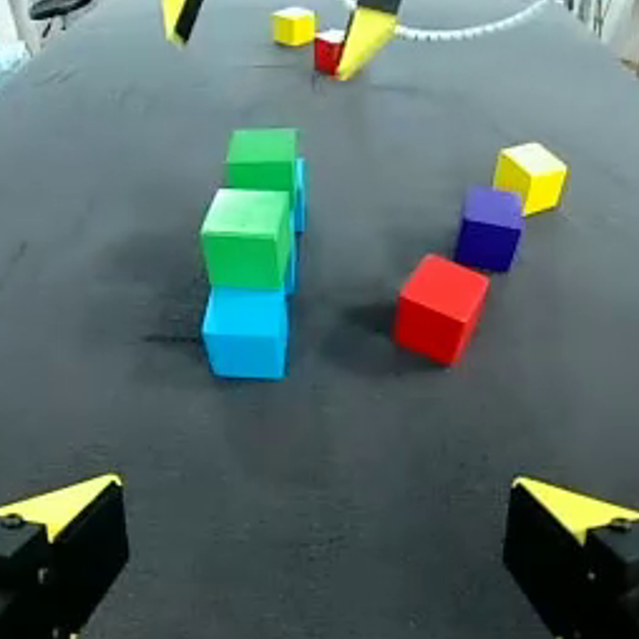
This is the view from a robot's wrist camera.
**Question:** Is the red cube at <444, 295>'s width under 7 cm?
**Answer:** yes

**Question:** Is it the green cube at <247, 232> or the yellow cube at <532, 174> that's farther from the camera? Use a full sentence.
**Answer:** Of the green cube at <247, 232> and the yellow cube at <532, 174>, the more distant from the viewpoint is the yellow cube.

